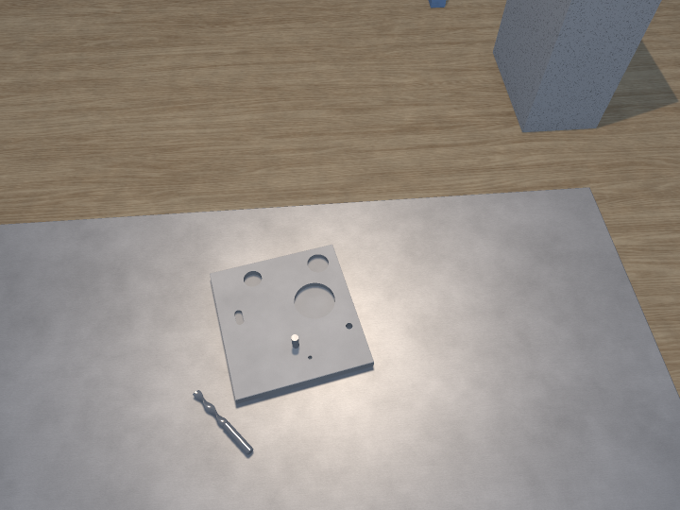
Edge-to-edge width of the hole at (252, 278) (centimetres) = 2
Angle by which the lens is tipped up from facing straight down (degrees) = 34
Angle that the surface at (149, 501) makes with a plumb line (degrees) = 90
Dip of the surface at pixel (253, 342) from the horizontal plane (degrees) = 0
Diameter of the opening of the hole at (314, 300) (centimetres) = 4
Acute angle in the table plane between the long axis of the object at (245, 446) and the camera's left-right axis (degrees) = 44
